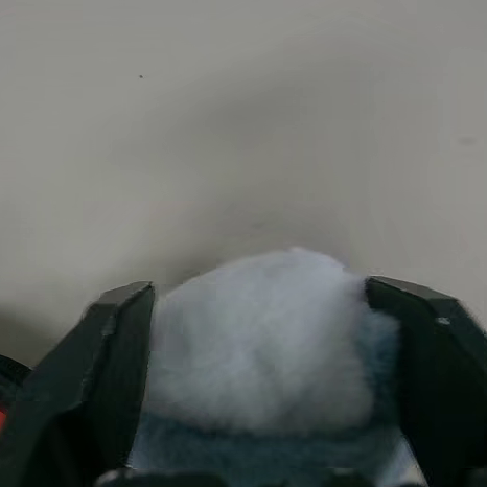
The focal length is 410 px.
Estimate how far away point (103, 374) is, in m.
0.064
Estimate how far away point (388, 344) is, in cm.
8.3
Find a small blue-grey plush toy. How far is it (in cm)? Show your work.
Position in the image: (271, 384)
Edges: (148, 374), (393, 374)
Size in pixels = 393 − 148 = 245 px
Real size ≈ 5.1 cm
Distance from the camera = focal length × real size / size in pixels = 410 × 5.1 / 245 = 8.5 cm
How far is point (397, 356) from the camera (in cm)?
8.2
